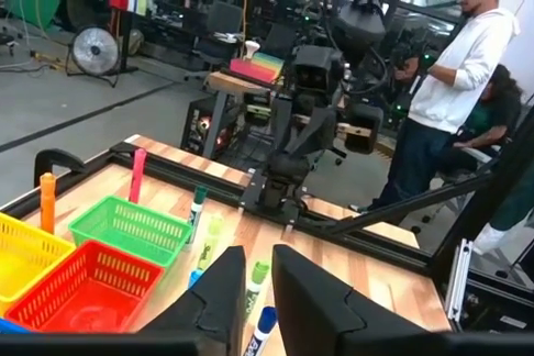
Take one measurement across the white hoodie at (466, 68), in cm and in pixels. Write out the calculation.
True span ≈ 25.3 cm
Edges: (442, 54), (487, 81)
Span in pixels = sqrt((487 - 442)^2 + (81 - 54)^2) = 52 px
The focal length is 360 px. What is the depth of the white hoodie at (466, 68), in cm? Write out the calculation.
Distance from the camera = focal length * true span / span in pixels = 360 * 25.3 / 52 = 175.2 cm
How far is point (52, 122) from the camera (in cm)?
283.0
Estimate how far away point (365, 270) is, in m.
0.685
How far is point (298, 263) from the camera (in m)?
0.091
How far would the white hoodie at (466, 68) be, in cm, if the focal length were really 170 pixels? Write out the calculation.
Distance from the camera = focal length * true span / span in pixels = 170 * 25.3 / 52 = 82.7 cm
